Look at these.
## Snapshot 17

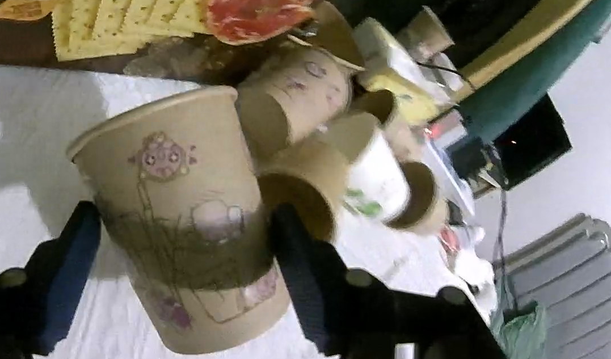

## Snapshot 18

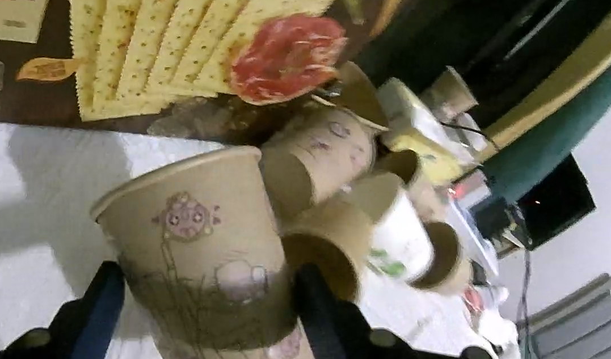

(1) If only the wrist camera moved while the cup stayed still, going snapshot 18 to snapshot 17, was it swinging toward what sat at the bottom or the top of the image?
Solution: the bottom
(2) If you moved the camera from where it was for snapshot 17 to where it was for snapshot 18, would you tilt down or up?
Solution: up
